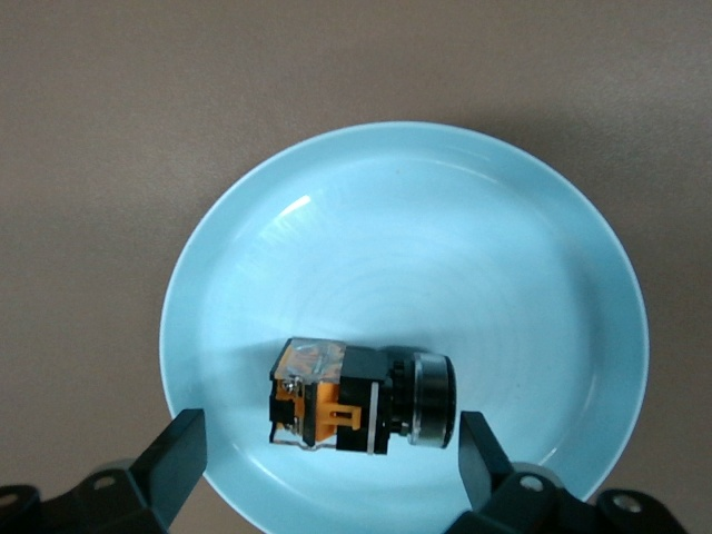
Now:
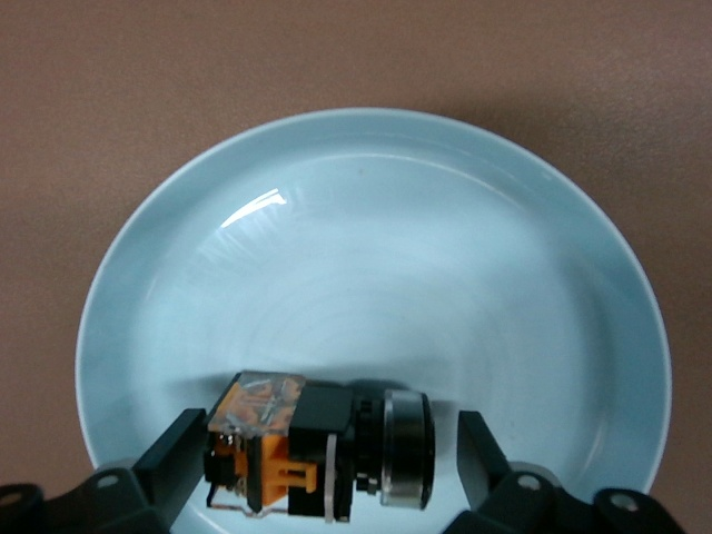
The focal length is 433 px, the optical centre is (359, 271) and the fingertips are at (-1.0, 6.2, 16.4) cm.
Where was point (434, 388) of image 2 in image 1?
[454, 353]
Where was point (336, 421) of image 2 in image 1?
[377, 373]
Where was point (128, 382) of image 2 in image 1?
[199, 344]
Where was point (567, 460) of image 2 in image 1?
[565, 415]
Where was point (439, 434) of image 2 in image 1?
[460, 388]
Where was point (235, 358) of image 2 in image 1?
[286, 326]
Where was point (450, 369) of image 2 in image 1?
[466, 338]
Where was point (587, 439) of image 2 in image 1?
[581, 398]
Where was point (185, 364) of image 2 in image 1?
[245, 330]
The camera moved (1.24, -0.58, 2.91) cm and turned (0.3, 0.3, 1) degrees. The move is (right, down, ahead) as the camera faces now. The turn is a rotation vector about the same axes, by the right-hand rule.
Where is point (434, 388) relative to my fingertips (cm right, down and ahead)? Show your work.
Match in image 1: (454, 353)
Lens distortion: small
Without the rotation = (454, 353) rotated by (-0.3, -0.3, -1) degrees = (453, 354)
Disparity in y = 354 - 388 = -34 px
Pixels from centre = 354 - 271 = 83 px
Depth = (focal length * move down - pixels from centre * move ahead) / disparity = (433 * (-0.58) - 83 * 2.91) / (-34) = (-251.14 - 241.53) / (-34) = -492.67 / (-34) = 14.5 cm
Right of the camera = (x - centre x) * depth / focal length = (434 - 359) * 14.5 / 433 = 2.5 cm
Down from the camera = (y - centre y) * depth / focal length = (388 - 271) * 14.5 / 433 = 3.9 cm
From the fingertips = (right, down, depth) - fingertips = (2.5, 3.9, 14.5) - (-1.0, 6.2, 16.4) = (3.5, -2.3, -1.9) cm
Between the fingers? no
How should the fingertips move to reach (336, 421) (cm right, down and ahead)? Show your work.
Match in image 1: (377, 373)
Lens distortion: small
Without the rotation = (377, 373) rotated by (-0.3, -0.3, -1) degrees = (377, 375)
Disparity in y = 375 - 421 = -46 px
Pixels from centre = 375 - 271 = 104 px
Depth = (focal length * move down - pixels from centre * move ahead) / disparity = (433 * (-0.58) - 104 * 2.91) / (-46) = (-251.14 - 302.64) / (-46) = -553.78 / (-46) = 12.0 cm
Right of the camera = (x - centre x) * depth / focal length = (336 - 359) * 12.0 / 433 = -0.6 cm
Down from the camera = (y - centre y) * depth / focal length = (421 - 271) * 12.0 / 433 = 4.2 cm
From the fingertips = (right, down, depth) - fingertips = (-0.6, 4.2, 12.0) - (-1.0, 6.2, 16.4) = (0.4, -2.0, -4.4) cm
Between the fingers? no
